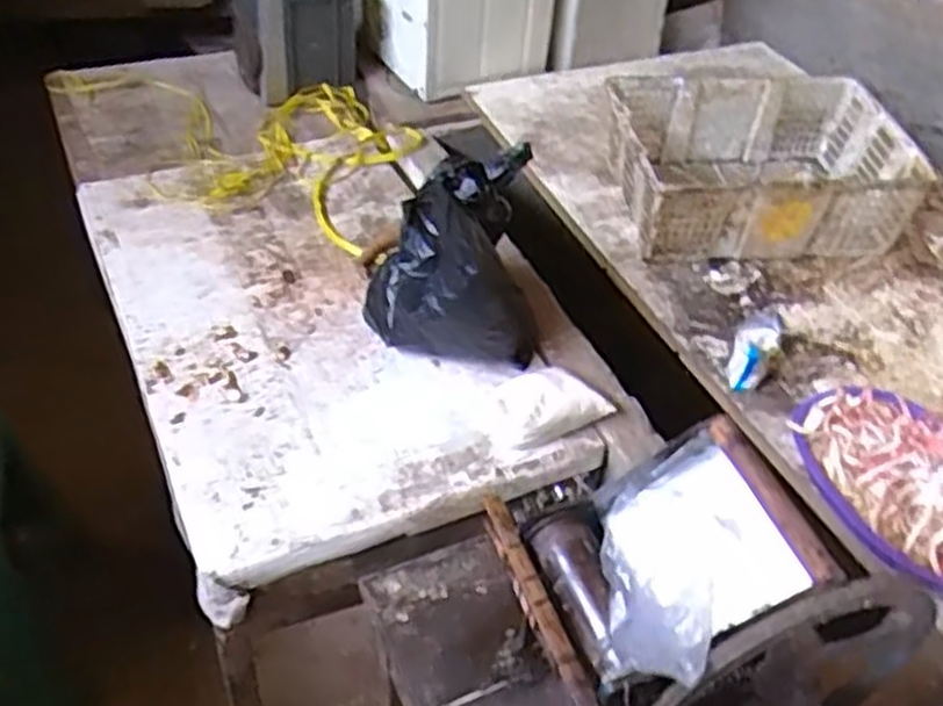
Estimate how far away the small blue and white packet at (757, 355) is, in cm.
128.0
